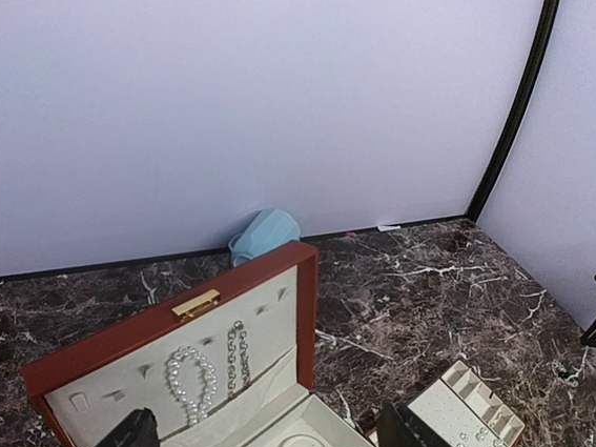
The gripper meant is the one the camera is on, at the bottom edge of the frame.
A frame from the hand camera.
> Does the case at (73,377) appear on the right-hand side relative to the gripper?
Nope
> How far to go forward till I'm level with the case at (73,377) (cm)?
5.9 cm
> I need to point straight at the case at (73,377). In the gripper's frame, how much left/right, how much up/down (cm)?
Left: 10.5 cm / down: 5.1 cm
